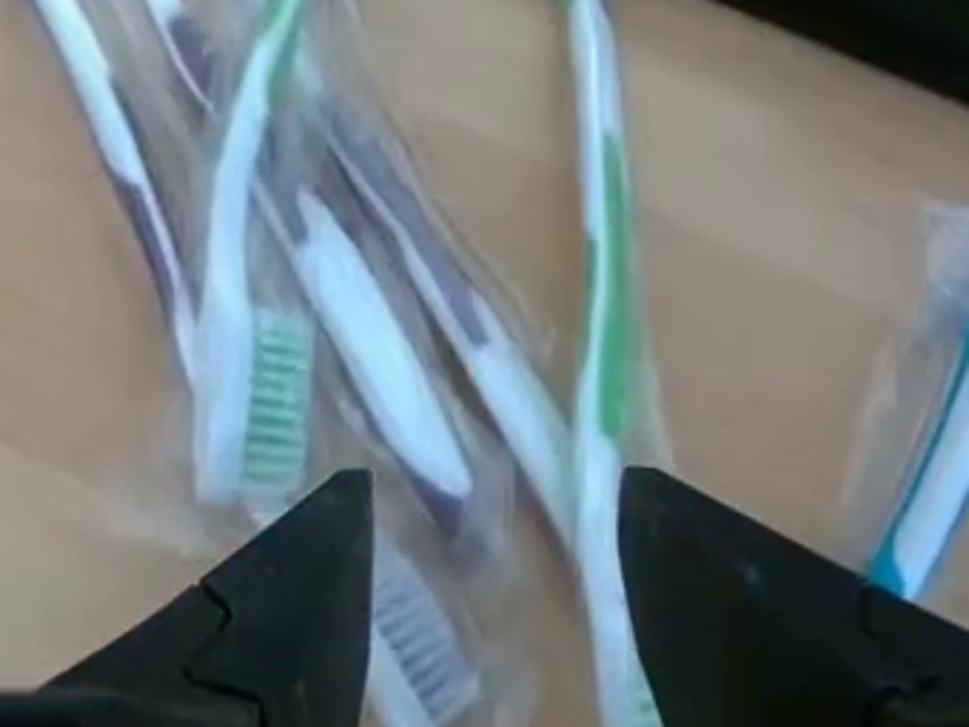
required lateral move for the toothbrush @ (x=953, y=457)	Right
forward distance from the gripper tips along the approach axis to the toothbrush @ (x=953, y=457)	4.6 cm
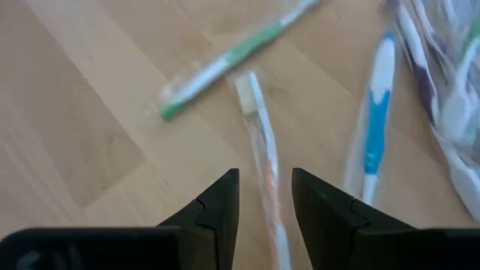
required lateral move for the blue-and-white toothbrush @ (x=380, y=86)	Right
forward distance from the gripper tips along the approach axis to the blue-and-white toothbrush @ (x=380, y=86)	7.5 cm
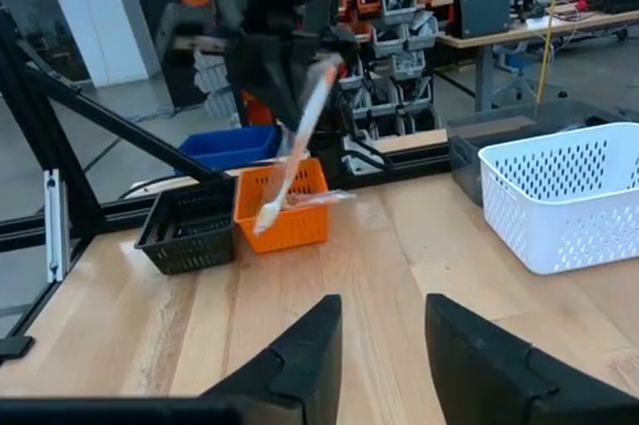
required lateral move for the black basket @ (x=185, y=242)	Left
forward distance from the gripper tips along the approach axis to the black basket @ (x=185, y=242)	34.3 cm
